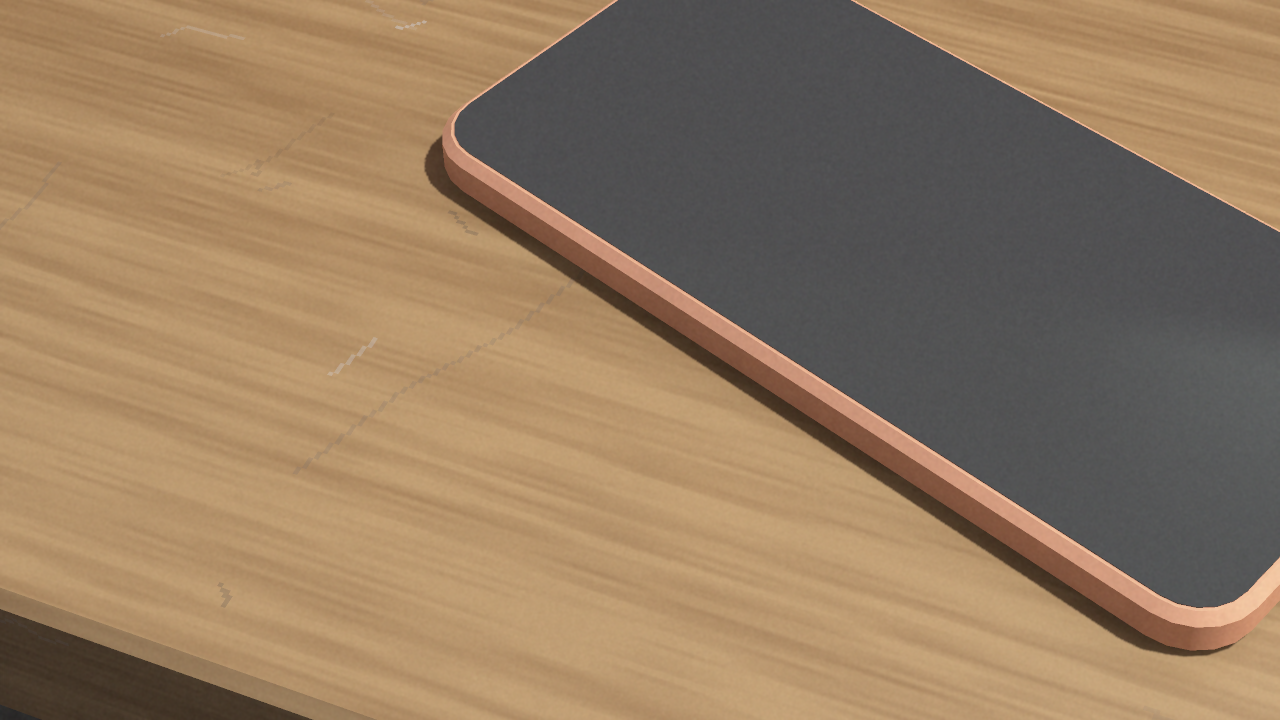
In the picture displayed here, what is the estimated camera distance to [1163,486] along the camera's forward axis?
0.333 metres

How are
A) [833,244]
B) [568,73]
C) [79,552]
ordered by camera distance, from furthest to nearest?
[568,73]
[833,244]
[79,552]

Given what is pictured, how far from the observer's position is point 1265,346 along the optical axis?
13.78 inches

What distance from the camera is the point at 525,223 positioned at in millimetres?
377

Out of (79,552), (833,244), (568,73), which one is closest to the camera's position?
(79,552)

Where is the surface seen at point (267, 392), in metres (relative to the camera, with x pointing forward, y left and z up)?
(0.359, 0.054, -0.005)

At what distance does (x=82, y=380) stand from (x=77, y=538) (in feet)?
0.098

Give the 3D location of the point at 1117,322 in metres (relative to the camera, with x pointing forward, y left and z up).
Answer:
(0.354, -0.069, 0.005)

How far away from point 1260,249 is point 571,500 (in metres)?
0.109

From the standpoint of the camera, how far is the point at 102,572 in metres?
0.337

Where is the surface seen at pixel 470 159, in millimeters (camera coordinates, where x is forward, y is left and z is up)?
(381, 26, 31)

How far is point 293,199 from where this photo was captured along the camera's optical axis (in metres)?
0.387

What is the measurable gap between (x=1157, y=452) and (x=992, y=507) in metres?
0.025

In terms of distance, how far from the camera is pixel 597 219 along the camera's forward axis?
370 millimetres

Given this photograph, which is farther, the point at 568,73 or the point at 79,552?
the point at 568,73

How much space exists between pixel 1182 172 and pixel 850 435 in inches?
3.12

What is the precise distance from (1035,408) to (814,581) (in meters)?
0.040

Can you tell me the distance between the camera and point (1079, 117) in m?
0.396

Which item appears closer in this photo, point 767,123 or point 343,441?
point 343,441

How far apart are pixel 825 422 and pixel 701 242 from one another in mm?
36

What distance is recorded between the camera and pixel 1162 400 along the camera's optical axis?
34.3 centimetres

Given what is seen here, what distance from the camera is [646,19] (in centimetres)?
40.2
